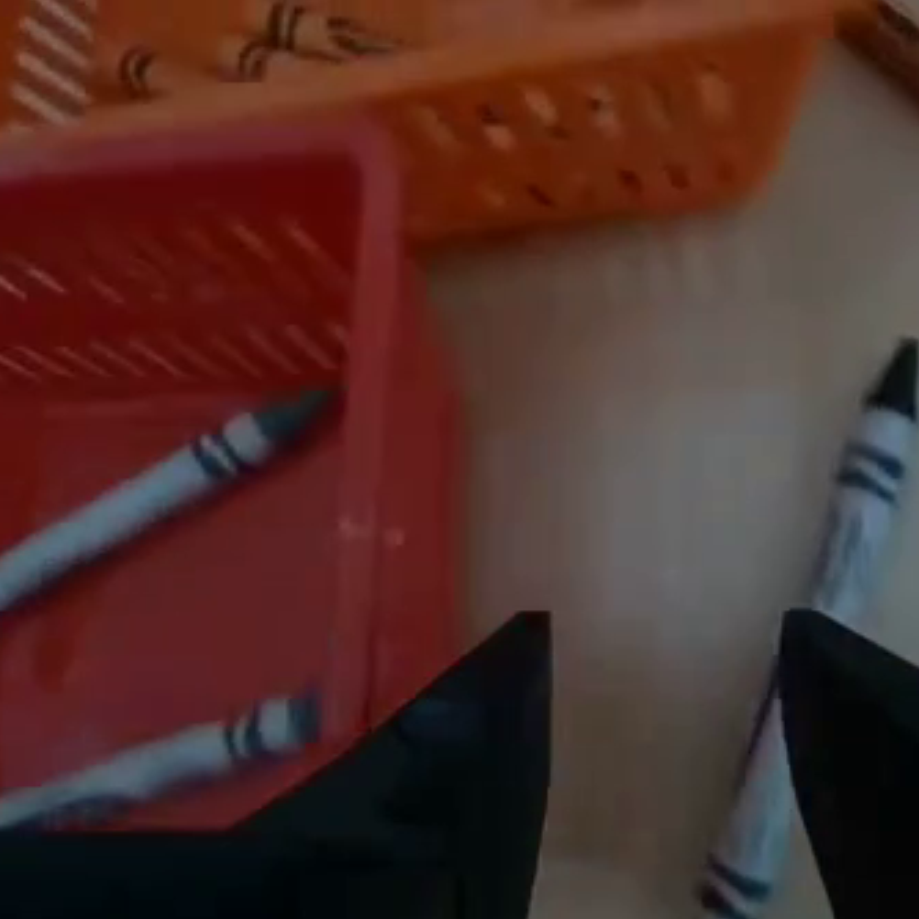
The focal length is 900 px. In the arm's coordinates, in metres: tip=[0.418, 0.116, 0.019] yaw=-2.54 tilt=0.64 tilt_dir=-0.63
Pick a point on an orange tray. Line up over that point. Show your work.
Orange tray: pixel (573, 105)
Where the gripper would land: (692, 656)
Offset right in the image ≈ -0.007 m
Offset up in the image ≈ 0.061 m
Image right, in the arm's axes = (cos(yaw), sin(yaw)) = (cos(-2.54), sin(-2.54)) = (-0.824, -0.566)
Image up, in the arm's axes = (-sin(yaw), cos(yaw)) = (0.566, -0.824)
Move = offset right × image right + offset up × image up = -0.007 × (-0.824, -0.566) + 0.061 × (0.566, -0.824) = (0.040, -0.046) m
New position = tip + move = (0.418, 0.116) + (0.040, -0.046) = (0.458, 0.070) m
Distance to move = √(0.040² + (-0.046)²) = 0.061 m
Already lined up (within 0.02 m)? 0.061 ≥ 0.02, so no
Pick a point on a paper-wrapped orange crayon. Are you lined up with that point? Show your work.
Paper-wrapped orange crayon: pixel (309, 34)
Where the gripper would land: (692, 656)
Offset right in the image ≈ -0.066 m
Offset up in the image ≈ 0.113 m
Image right, in the arm's axes = (cos(yaw), sin(yaw)) = (cos(-2.54), sin(-2.54)) = (-0.824, -0.566)
Image up, in the arm's axes = (-sin(yaw), cos(yaw)) = (0.566, -0.824)
Move = offset right × image right + offset up × image up = -0.066 × (-0.824, -0.566) + 0.113 × (0.566, -0.824) = (0.118, -0.056) m
New position = tip + move = (0.418, 0.116) + (0.118, -0.056) = (0.536, 0.060) m
Distance to move = √(0.118² + (-0.056)²) = 0.131 m
Lined up (within 0.02 m)? 0.131 ≥ 0.02, so no
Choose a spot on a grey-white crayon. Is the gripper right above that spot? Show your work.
Grey-white crayon: pixel (204, 466)
Where the gripper would land: (692, 656)
Offset right in the image ≈ -0.079 m
Offset up in the image ≈ 0.031 m
Image right, in the arm's axes = (cos(yaw), sin(yaw)) = (cos(-2.54), sin(-2.54)) = (-0.824, -0.566)
Image up, in the arm's axes = (-sin(yaw), cos(yaw)) = (0.566, -0.824)
Move = offset right × image right + offset up × image up = -0.079 × (-0.824, -0.566) + 0.031 × (0.566, -0.824) = (0.083, 0.019) m
New position = tip + move = (0.418, 0.116) + (0.083, 0.019) = (0.501, 0.135) m
Distance to move = √(0.083² + 0.019²) = 0.085 m
Lined up (within 0.02 m)? 0.085 ≥ 0.02, so no
